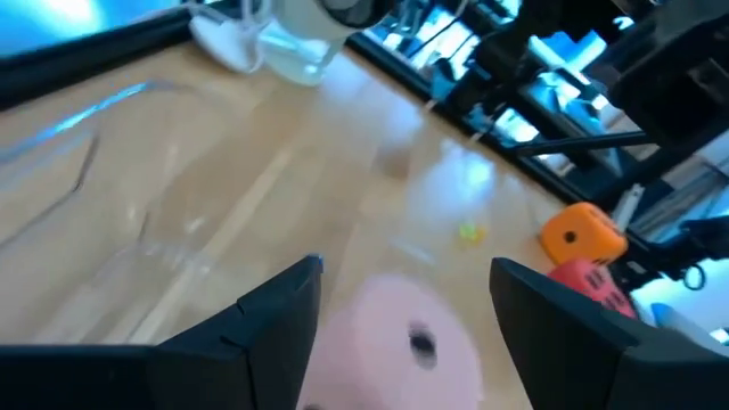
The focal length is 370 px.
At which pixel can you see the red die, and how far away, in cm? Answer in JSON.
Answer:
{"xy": [590, 283], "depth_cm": 35.1}

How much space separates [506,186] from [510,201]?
1.63 inches

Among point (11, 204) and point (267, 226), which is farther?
point (267, 226)

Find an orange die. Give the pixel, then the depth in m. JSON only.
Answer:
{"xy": [583, 235], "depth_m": 0.513}

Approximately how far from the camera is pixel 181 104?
1.110 ft

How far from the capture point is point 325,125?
0.454 metres

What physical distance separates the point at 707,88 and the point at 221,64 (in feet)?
1.394

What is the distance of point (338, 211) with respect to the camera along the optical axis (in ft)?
1.178

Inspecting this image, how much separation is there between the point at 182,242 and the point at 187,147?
98mm

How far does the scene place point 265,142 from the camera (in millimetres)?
367

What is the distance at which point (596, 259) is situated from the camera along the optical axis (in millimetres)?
501

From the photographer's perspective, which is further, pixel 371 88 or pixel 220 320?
pixel 371 88

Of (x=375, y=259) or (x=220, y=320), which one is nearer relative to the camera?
(x=220, y=320)

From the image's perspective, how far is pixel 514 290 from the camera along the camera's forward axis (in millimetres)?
92

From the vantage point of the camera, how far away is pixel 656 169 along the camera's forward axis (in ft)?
2.289

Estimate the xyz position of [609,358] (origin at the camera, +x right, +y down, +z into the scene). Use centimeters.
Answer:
(4.0, 2.5, 6.1)

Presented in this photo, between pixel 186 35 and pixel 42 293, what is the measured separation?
0.330 meters

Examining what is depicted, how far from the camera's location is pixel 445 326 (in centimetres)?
33.0

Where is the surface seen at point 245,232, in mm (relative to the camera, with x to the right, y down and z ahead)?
(-93, 18, 280)

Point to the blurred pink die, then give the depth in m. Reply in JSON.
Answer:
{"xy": [392, 335], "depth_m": 0.291}
